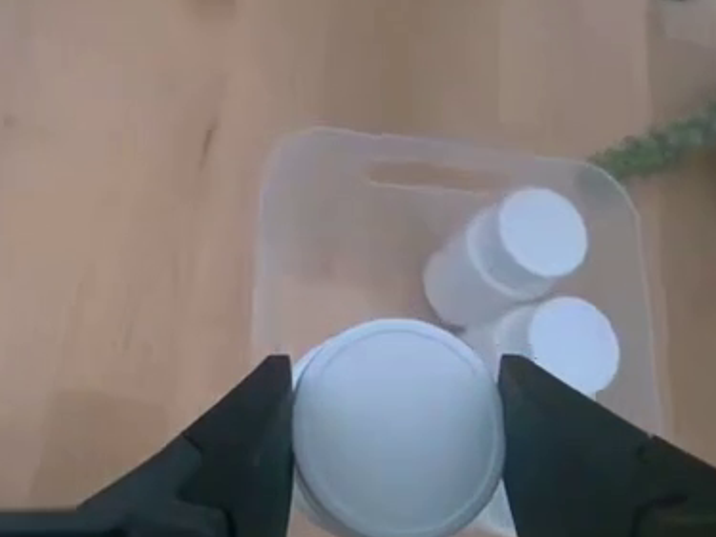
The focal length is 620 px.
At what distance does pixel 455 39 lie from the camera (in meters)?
0.340

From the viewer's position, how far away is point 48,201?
0.258 metres

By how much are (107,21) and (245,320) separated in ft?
0.518

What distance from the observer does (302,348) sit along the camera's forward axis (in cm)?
26.8

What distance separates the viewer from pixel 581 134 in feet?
1.121

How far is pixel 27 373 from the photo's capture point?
23.5 centimetres

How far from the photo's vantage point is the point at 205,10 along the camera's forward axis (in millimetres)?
305

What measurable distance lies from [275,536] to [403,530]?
18 mm

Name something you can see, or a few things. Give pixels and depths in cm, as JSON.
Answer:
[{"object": "trailing sprig", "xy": [703, 128], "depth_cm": 33.9}]

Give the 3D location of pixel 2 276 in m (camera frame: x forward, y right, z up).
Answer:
(0.244, -0.145, -0.003)

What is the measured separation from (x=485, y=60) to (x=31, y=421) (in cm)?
28.2

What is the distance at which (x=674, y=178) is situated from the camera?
349 mm

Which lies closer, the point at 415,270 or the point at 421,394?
the point at 421,394

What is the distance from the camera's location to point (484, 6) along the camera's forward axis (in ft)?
1.153

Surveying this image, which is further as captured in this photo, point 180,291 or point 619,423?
point 180,291

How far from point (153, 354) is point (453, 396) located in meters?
0.185

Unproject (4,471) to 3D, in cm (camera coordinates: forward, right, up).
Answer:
(22.3, -13.4, -7.7)

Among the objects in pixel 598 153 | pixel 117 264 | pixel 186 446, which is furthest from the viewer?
pixel 598 153
